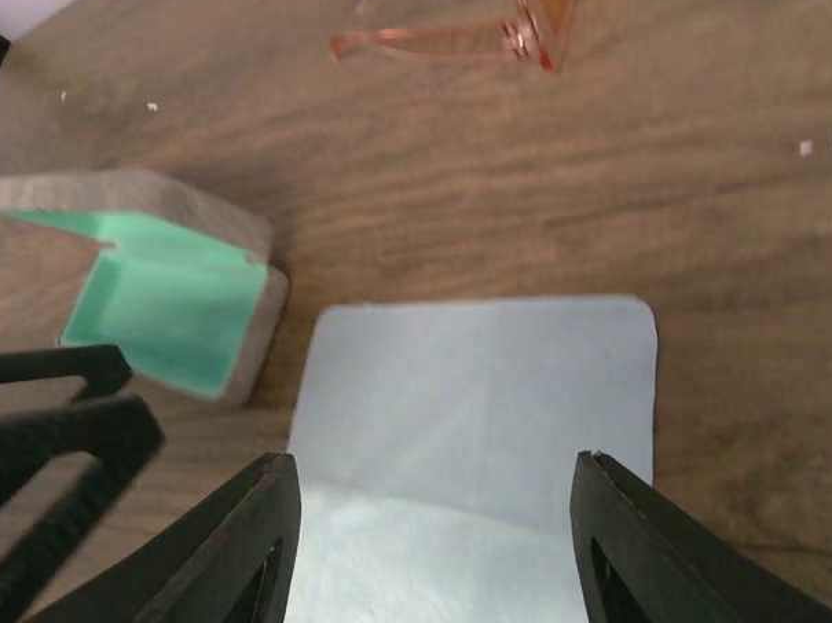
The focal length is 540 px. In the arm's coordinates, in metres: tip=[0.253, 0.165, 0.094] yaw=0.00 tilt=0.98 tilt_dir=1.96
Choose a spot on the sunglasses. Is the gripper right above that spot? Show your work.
Sunglasses: pixel (542, 4)
Where the gripper would land: (570, 511)
Offset right in the picture ~ 0.017 m (measured in the arm's xy plane; from this camera angle, the point appears left of the landing spot)
Offset up in the picture ~ 0.174 m
Picture right, in the arm's axes = (cos(yaw), sin(yaw)) = (cos(0.00), sin(0.00)) = (1.000, 0.000)
Picture up, in the arm's axes = (-sin(yaw), cos(yaw)) = (0.000, 1.000)
Move = offset right * picture right + offset up * picture up = 0.017 * (1.000, 0.000) + 0.174 * (0.000, 1.000) = (0.017, 0.174) m
Goal = tip + move = (0.253, 0.165) + (0.017, 0.174) = (0.270, 0.339) m
Length of the move = sqrt(0.017**2 + 0.174**2) = 0.175 m
Lined up (within 0.02 m)? 0.175 >= 0.02, so no
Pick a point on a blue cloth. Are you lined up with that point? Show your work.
Blue cloth: pixel (471, 403)
Where the gripper would land: (570, 511)
Offset right in the picture ~ -0.032 m
Offset up in the picture ~ 0.035 m
Picture right, in the arm's axes = (cos(yaw), sin(yaw)) = (cos(0.00), sin(0.00)) = (1.000, 0.000)
Picture up, in the arm's axes = (-sin(yaw), cos(yaw)) = (0.000, 1.000)
Move = offset right * picture right + offset up * picture up = -0.032 * (1.000, 0.000) + 0.035 * (0.000, 1.000) = (-0.032, 0.035) m
Goal = tip + move = (0.253, 0.165) + (-0.032, 0.035) = (0.221, 0.200) m
Length of the move = sqrt((-0.032)**2 + 0.035**2) = 0.047 m
Lined up (within 0.02 m)? 0.047 >= 0.02, so no
